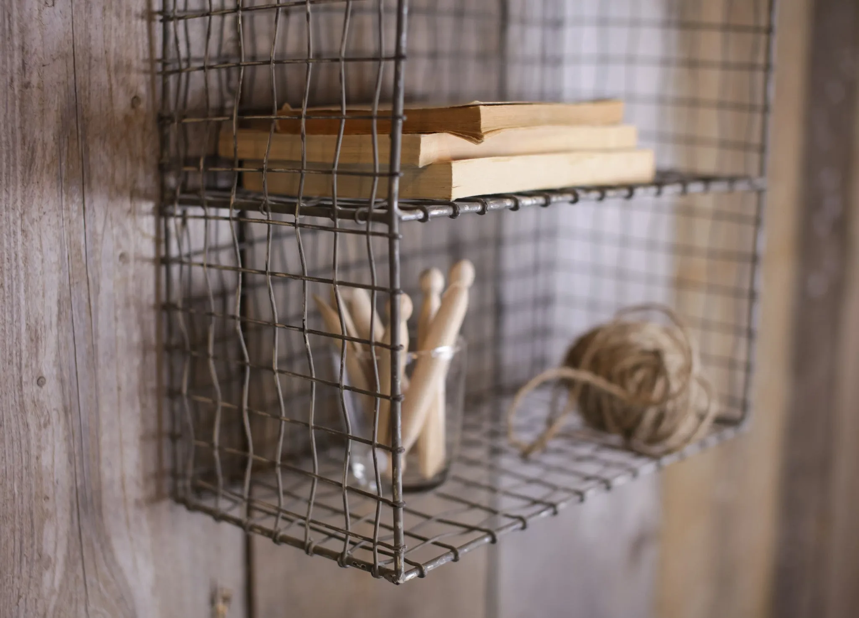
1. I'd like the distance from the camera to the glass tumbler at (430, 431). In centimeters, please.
70.6 centimeters
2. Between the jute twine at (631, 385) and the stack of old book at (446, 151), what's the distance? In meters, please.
0.221 meters
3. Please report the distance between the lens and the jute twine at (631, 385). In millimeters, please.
781 millimeters
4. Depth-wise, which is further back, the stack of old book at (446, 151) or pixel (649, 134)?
Pixel (649, 134)
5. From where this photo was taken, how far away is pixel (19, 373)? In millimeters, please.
646 millimeters
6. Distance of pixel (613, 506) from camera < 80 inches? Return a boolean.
True
